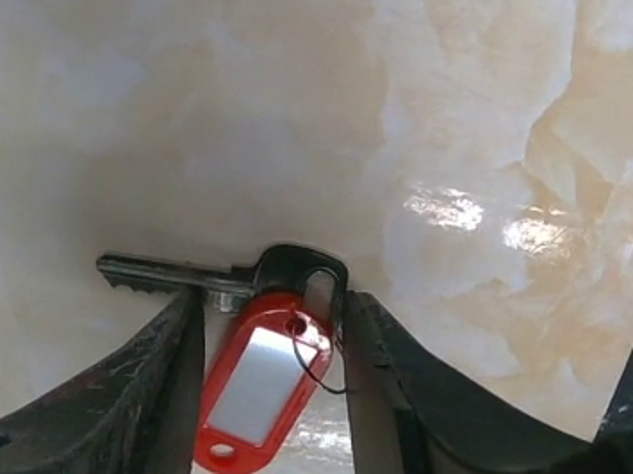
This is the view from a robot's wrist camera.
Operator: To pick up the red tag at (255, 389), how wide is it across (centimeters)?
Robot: 2.2
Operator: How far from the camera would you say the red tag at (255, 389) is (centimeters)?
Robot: 15.3
